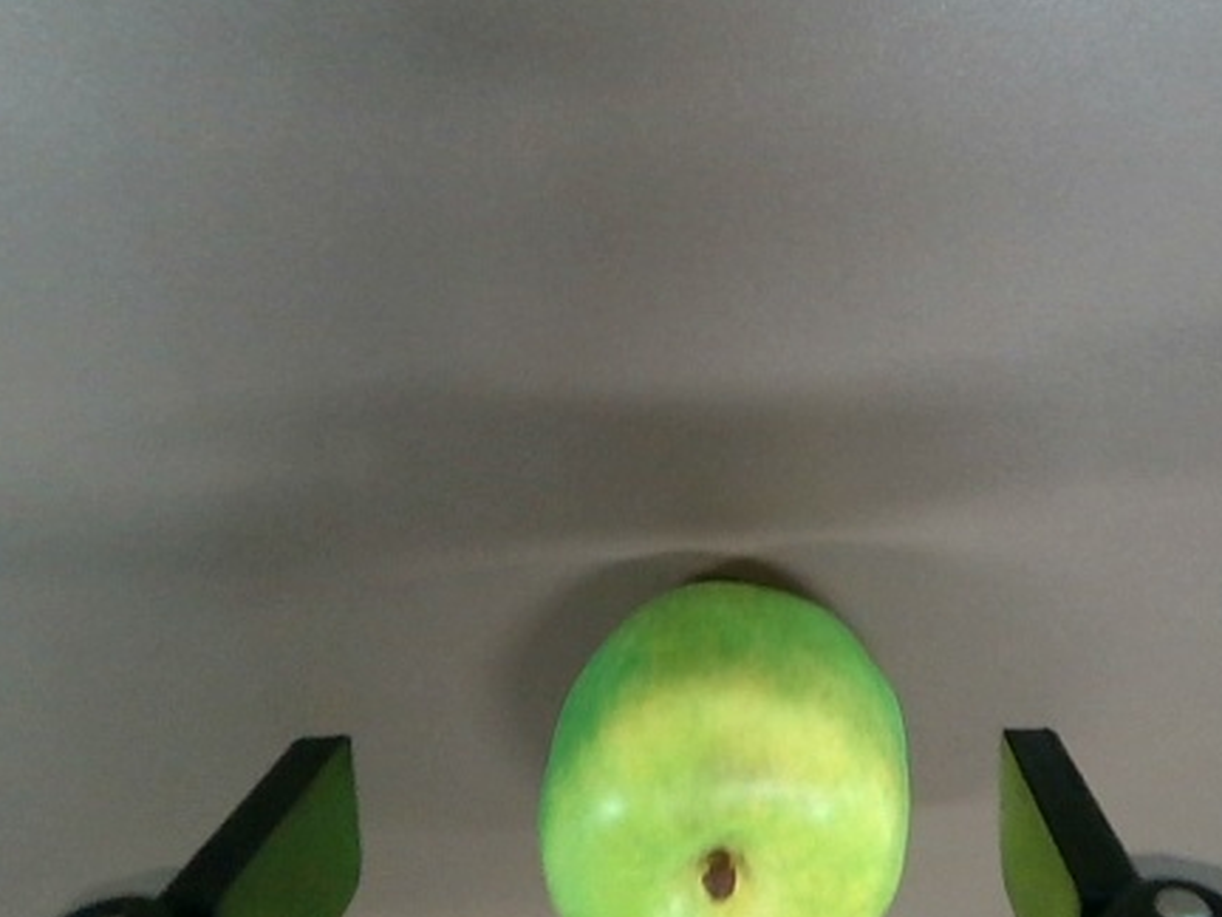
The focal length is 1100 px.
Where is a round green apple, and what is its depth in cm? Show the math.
Position in the image: (728, 757)
Endpoints: (544, 791), (906, 791)
Span in pixels = 906 - 544 = 362 px
True span ≈ 7.2 cm
Depth = focal length * true span / span in pixels = 1100 * 7.2 / 362 = 21.9 cm
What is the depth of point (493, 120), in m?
0.219
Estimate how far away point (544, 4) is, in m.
0.210
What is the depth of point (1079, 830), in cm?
11.9
